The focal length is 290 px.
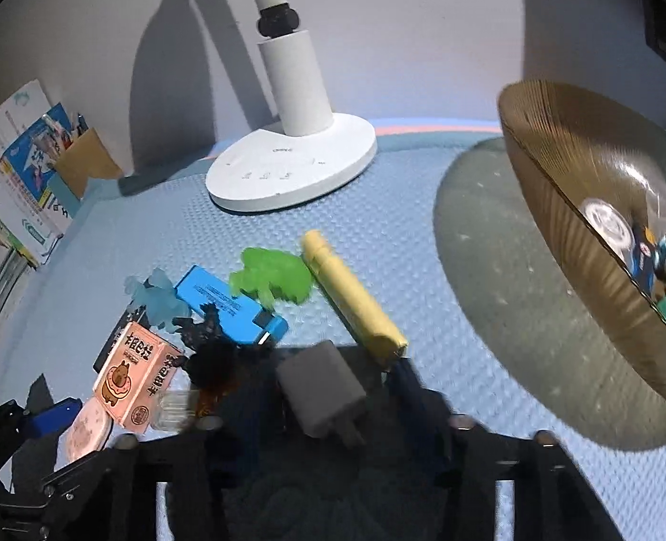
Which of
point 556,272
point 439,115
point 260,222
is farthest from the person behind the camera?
point 439,115

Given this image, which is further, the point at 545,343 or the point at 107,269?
the point at 107,269

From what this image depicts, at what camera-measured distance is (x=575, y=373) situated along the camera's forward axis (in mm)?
96

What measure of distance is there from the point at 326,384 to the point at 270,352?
4.8 centimetres

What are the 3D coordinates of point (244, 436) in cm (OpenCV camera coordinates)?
(-2.5, 4.6, 7.0)

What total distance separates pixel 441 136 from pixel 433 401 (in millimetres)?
228

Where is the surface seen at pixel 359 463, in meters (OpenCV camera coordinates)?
(0.011, 0.077, 0.099)

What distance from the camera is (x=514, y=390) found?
0.10 metres

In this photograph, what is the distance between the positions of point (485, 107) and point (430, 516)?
35.0 centimetres

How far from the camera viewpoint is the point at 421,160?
0.21 meters

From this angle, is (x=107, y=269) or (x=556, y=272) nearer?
(x=556, y=272)

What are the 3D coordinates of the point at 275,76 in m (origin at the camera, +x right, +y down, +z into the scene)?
(-0.049, -0.169, 0.210)

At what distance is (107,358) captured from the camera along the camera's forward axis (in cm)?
14.4

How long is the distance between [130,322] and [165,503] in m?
0.11

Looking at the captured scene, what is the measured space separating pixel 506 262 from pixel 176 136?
43.1 centimetres

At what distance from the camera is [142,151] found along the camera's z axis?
37.6 centimetres

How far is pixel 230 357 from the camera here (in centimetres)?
12.9

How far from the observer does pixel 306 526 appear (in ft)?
0.28

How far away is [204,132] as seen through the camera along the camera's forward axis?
13.61 inches

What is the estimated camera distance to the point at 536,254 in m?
0.14

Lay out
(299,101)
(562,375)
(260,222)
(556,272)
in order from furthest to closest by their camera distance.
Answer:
(299,101)
(260,222)
(556,272)
(562,375)

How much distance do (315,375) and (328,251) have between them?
0.226 ft
